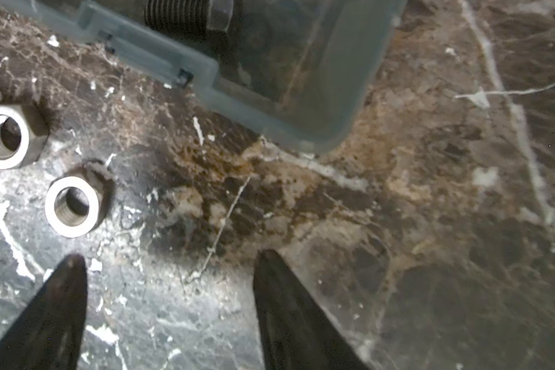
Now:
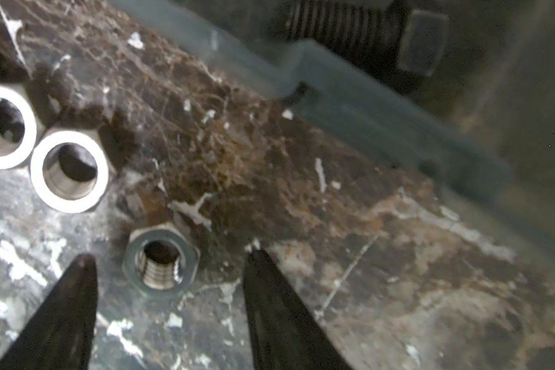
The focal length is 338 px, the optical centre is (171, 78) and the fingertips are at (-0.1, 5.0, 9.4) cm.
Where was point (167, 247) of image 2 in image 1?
[80, 196]
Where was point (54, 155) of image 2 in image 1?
out of view
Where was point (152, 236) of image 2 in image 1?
[64, 184]
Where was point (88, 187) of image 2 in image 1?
[16, 150]
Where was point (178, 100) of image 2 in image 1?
[86, 82]
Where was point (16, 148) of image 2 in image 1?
out of view
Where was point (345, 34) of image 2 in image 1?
[178, 14]
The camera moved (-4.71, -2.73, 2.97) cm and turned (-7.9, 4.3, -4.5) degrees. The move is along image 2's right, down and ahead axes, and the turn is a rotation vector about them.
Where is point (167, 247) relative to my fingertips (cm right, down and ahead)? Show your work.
Match in image 1: (80, 196)
Lens distortion: small
Corrected for the turn = (80, 196) rotated by (7.9, -4.3, 4.5) degrees = (49, 140)
Parallax in x = 49 − 167 = -118 px
Pixels from centre = 49 − 171 = -122 px
Depth = (focal length × move right − pixels from centre × move ahead) ÷ parallax = (338 × (-4.71) − (-122) × 2.97) ÷ (-118) = (-1591.98 − (-362.34)) ÷ (-118) = -1229.64 ÷ (-118) = 10.4 cm
Right of the camera ≈ -0.1 cm
Down from the camera ≈ 4.9 cm
From the fingertips = (right, down, depth) − fingertips = (-0.1, 4.9, 10.4) − (-0.1, 5.0, 9.4) = (0.0, -0.1, 1.0) cm
Would the fingertips close on that exact spot? maybe
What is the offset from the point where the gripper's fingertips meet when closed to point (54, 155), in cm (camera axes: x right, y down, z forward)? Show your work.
Match in image 1: out of view, so can't triangulate
Depth by eye ≈ 10.0 cm
Right of the camera ≈ -3.5 cm
Down from the camera ≈ 2.1 cm
From the fingertips = (right, down, depth) − fingertips = (-3.5, 2.1, 10.0) − (-0.1, 5.0, 9.4) = (-3.4, -2.9, 0.6) cm
Would the fingertips close on that exact spot? no
